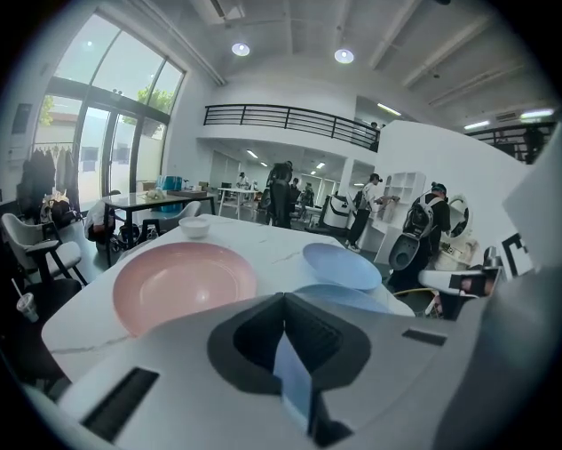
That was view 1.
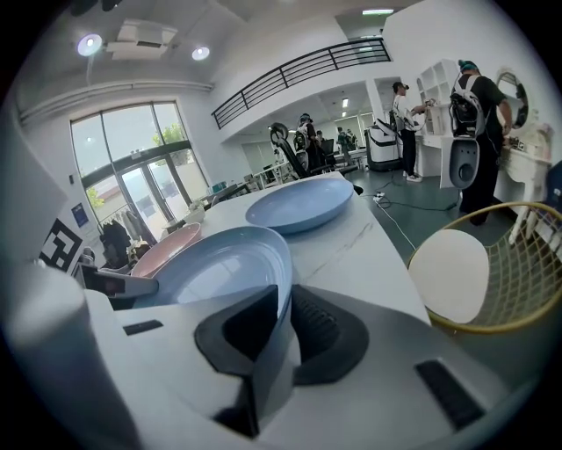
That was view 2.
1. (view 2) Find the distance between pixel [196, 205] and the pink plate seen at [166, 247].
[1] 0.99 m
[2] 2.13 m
[1] 0.99 m
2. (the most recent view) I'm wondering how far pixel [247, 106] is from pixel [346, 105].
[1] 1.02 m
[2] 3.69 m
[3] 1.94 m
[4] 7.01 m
[2] 3.69 m
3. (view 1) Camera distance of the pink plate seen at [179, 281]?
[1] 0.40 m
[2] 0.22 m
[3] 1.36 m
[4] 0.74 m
[2] 0.22 m
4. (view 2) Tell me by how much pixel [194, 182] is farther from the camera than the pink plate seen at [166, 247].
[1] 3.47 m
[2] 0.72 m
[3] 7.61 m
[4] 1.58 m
[1] 3.47 m
